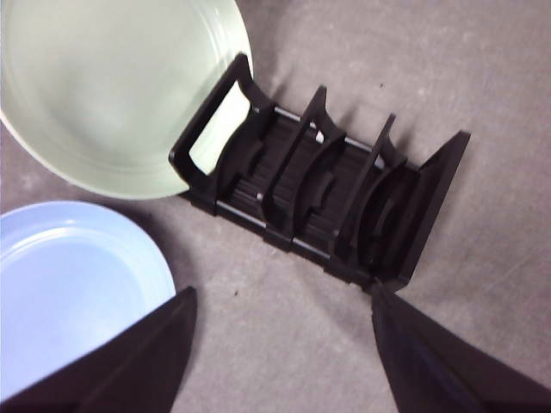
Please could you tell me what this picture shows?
It shows a robot or hand-held gripper's view of an empty black rack next to two round plates, one pale green and one light blue, on a speckled surface.
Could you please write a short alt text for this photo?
A black slotted rack sits beside a pale green plate and a light blue plate on a grey surface.
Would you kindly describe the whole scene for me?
A black rack with upright dividers rests on a speckled grey-brown surface, with a pale green plate and a light blue plate partly in view on the left. Two dark, blurry gripper fingers reach in from the bottom of the view. The rack's slots appear to be empty.
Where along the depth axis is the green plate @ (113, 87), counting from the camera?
~284 mm.
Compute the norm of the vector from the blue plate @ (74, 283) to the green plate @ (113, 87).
~157 mm.
